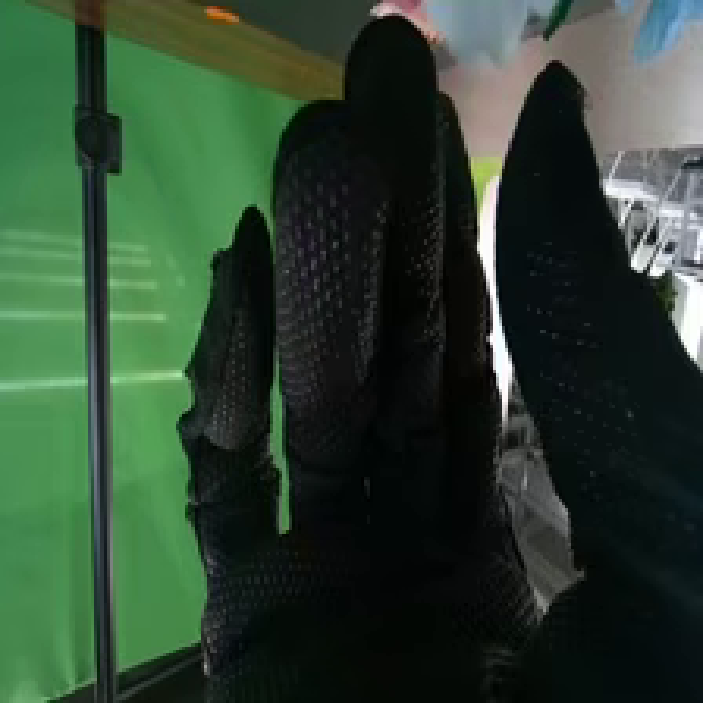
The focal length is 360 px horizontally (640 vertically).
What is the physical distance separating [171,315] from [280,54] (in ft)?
3.254

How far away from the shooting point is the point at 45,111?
0.917 metres

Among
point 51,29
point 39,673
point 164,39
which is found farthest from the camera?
point 39,673

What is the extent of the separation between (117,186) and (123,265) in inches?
5.07

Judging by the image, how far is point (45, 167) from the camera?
36.79 inches

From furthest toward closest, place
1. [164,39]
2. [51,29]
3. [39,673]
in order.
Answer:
[39,673] > [51,29] > [164,39]

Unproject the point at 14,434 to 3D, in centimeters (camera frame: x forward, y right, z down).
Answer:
(99.1, -96.0, 13.6)

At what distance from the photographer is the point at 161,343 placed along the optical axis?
1144mm

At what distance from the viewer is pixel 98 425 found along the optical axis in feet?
1.198

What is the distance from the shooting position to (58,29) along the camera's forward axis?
2.966 ft

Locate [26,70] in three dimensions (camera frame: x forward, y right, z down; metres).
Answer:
(0.889, -0.827, -0.395)

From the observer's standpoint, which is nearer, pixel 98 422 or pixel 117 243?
pixel 98 422

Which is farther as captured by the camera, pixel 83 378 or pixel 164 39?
pixel 83 378

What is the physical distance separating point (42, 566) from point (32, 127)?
72.8cm

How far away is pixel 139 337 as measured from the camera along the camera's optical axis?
110.8 centimetres

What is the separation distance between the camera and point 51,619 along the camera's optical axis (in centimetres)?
111.4

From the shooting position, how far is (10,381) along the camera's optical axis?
970mm

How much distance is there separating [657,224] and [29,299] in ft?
11.587

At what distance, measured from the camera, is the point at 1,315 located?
0.939m

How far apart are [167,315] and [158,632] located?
0.694m

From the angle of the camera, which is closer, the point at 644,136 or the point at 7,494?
the point at 644,136

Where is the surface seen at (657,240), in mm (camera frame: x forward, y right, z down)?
(2675, 2305, -468)

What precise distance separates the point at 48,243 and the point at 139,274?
8.54 inches
